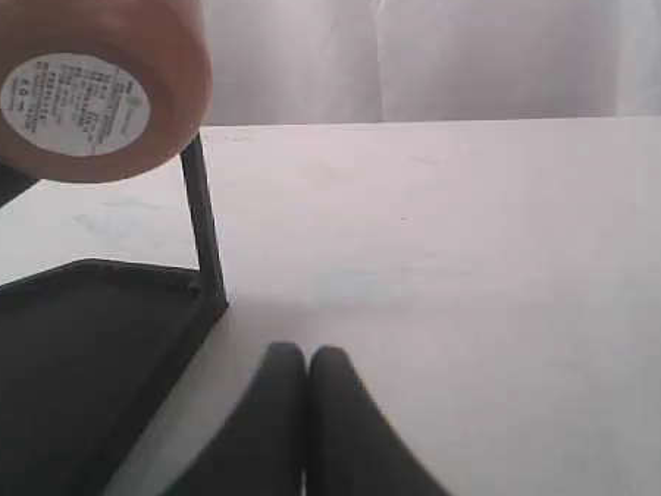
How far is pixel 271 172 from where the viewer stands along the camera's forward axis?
24.86 inches

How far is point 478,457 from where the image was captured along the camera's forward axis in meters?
0.342

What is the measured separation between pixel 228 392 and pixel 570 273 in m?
0.221

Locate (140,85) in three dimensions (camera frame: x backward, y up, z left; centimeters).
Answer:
(-18.0, 4.1, 4.8)

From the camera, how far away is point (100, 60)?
17.3 centimetres

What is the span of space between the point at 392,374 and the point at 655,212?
0.786 feet

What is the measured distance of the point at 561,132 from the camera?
2.076 ft

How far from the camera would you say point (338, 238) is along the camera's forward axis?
52.1 cm

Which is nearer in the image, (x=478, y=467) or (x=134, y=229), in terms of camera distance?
(x=478, y=467)

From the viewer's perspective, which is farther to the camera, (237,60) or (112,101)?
(237,60)

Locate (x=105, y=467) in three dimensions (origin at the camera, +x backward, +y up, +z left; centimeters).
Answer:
(-34.4, -10.3, 10.6)

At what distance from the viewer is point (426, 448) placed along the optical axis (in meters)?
0.349

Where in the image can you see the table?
(500,266)

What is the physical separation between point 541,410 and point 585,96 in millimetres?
467

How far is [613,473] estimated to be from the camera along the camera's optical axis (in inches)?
12.88

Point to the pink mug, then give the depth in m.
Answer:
(71, 40), 0.169 m

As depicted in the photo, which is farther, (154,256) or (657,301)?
(154,256)

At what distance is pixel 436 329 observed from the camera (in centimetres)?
42.2

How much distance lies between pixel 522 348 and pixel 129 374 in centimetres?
21.4
